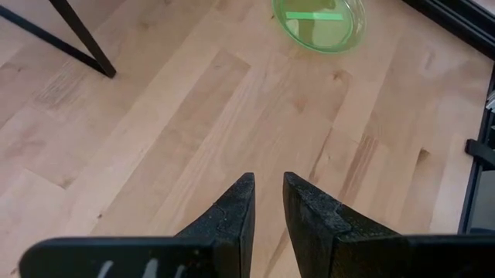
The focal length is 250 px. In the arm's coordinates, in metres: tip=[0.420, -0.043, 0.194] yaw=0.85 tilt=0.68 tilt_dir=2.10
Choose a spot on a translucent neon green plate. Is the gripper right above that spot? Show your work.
Translucent neon green plate: at (323, 23)
Where the gripper would land: (217, 205)
Gap right in the picture ~ 0.158 m
Gap up in the picture ~ 0.280 m
Picture right, in the arm's axes = (cos(yaw), sin(yaw)) = (cos(0.85), sin(0.85)) = (0.660, 0.751)
Picture up, in the arm's axes = (-sin(yaw), cos(yaw)) = (-0.751, 0.660)
Move = gap right * picture right + gap up * picture up = 0.158 * (0.660, 0.751) + 0.280 * (-0.751, 0.660) = (-0.106, 0.303) m
New position = tip + move = (0.420, -0.043) + (-0.106, 0.303) = (0.314, 0.260) m
Distance to move = sqrt((-0.106)**2 + 0.303**2) = 0.321 m
Lined up (within 0.02 m)? 0.321 >= 0.02, so no
